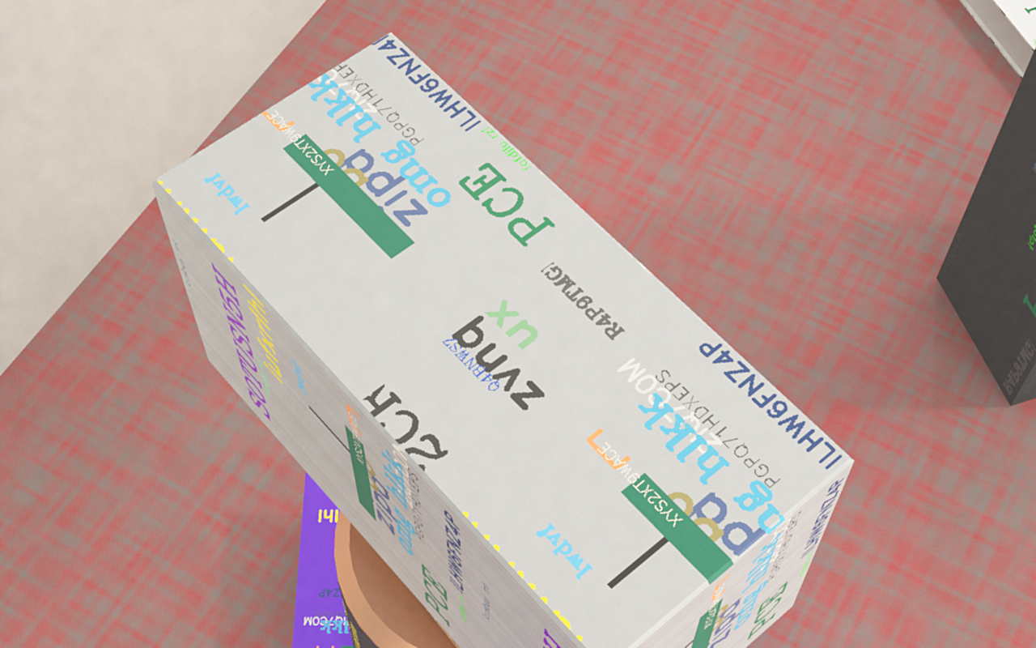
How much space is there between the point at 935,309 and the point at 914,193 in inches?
2.45

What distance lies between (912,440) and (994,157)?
120mm

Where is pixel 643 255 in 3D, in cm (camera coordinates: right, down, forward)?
(5.5, -3.0, 68.6)

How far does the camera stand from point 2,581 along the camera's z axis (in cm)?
60.4

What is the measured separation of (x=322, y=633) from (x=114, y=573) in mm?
99

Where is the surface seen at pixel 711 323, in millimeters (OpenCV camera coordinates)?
(83, 0, 668)

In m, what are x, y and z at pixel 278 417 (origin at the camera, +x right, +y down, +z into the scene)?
(-0.054, 0.021, 0.351)

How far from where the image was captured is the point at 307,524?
583mm

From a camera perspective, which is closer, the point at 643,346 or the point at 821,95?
the point at 643,346

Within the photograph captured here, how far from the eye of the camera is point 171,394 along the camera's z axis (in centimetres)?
64.8

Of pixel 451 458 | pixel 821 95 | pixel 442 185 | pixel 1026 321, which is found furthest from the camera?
pixel 821 95

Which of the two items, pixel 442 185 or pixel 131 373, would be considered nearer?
pixel 442 185

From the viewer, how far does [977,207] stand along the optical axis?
0.63 meters

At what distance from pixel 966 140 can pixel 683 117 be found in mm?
131

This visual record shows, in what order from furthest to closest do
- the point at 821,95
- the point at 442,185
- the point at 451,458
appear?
the point at 821,95, the point at 442,185, the point at 451,458

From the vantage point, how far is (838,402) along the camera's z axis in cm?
64.8

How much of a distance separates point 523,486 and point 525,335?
0.03m

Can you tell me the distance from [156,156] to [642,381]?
0.44 meters

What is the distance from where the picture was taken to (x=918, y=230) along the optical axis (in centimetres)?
69.4

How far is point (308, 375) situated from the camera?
0.30m

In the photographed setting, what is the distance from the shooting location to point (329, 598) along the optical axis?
56.7 cm

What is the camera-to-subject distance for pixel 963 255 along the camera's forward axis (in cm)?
65.0

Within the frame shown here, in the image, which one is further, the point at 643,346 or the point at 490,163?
the point at 490,163
